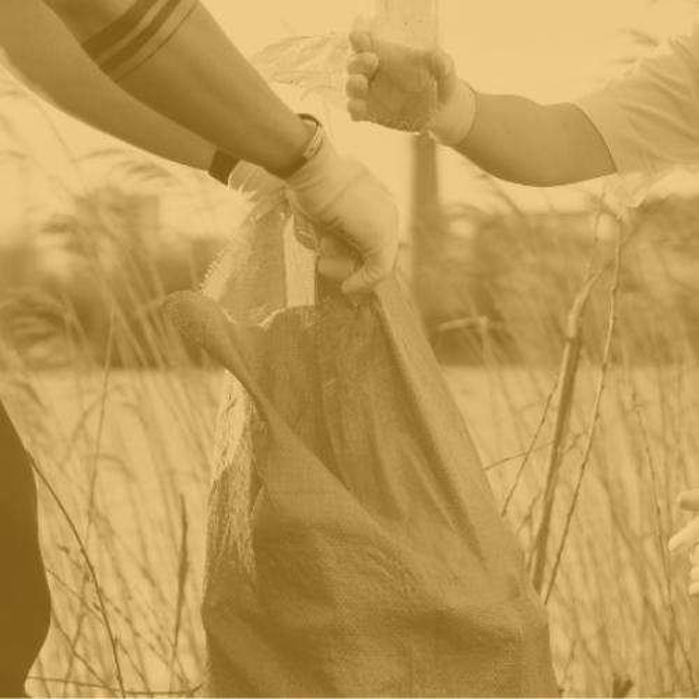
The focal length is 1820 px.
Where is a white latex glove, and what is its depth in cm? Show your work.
Location: (348, 213)
Endpoints: (315, 157), (387, 276)
Span in the image = √((387 − 315)² + (276 − 157)²) = 139 px
True span ≈ 15.2 cm
Distance = focal length × true span / span in the image = 1820 × 15.2 / 139 = 199.0 cm
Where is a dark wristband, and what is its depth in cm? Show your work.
Location: (305, 150)
Endpoints: (285, 178), (319, 122)
Span in the image = √((319 − 285)² + (178 − 122)²) = 66 px
True span ≈ 6.9 cm
Distance = focal length × true span / span in the image = 1820 × 6.9 / 66 = 190.3 cm
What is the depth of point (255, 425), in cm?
203.2
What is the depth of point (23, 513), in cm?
202.8
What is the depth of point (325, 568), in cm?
196.1
